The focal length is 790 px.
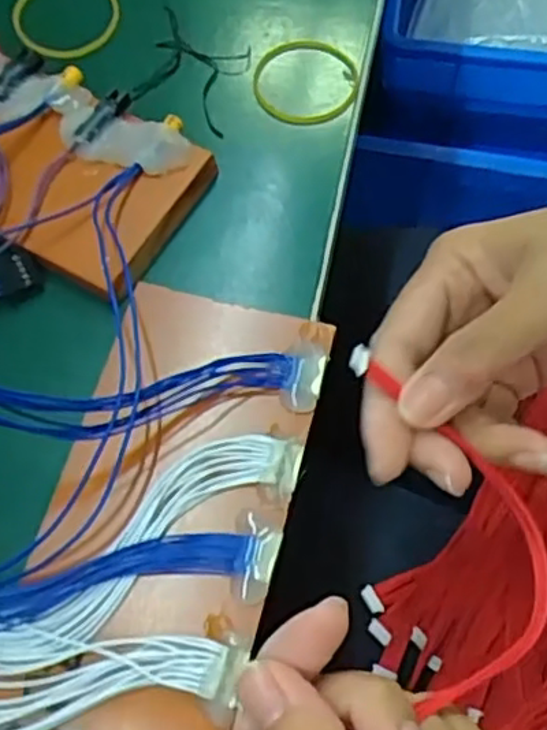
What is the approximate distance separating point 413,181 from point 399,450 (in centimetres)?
46.3

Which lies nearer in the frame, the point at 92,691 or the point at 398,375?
the point at 92,691

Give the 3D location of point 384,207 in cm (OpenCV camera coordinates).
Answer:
(10.1, -14.3, 70.3)

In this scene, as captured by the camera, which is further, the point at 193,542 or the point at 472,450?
the point at 472,450

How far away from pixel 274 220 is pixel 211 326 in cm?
5.6

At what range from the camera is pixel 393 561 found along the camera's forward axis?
411mm

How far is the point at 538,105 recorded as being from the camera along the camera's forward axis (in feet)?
2.26

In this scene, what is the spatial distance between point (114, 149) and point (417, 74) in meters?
0.45

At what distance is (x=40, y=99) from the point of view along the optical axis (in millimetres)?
315

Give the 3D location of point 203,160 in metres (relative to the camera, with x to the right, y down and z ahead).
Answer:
(-0.027, -0.080, 0.306)

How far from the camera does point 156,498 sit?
25.4 centimetres

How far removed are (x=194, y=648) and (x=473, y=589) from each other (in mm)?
169

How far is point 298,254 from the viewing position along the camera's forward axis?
0.30 metres

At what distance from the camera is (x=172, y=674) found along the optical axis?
9.12 inches

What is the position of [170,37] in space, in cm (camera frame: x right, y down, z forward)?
(-4.6, -14.6, 34.8)

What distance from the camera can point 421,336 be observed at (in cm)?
28.0

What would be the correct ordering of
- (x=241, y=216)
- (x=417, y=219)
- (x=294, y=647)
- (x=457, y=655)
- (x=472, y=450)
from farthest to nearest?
(x=417, y=219)
(x=457, y=655)
(x=241, y=216)
(x=472, y=450)
(x=294, y=647)

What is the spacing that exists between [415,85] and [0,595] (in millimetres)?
590

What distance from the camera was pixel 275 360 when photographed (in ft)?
0.88

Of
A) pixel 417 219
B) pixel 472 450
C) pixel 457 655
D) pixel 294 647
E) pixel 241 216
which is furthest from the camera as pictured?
pixel 417 219

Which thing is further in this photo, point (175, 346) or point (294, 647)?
point (175, 346)

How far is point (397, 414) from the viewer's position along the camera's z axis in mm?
268

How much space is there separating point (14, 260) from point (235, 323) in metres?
0.09
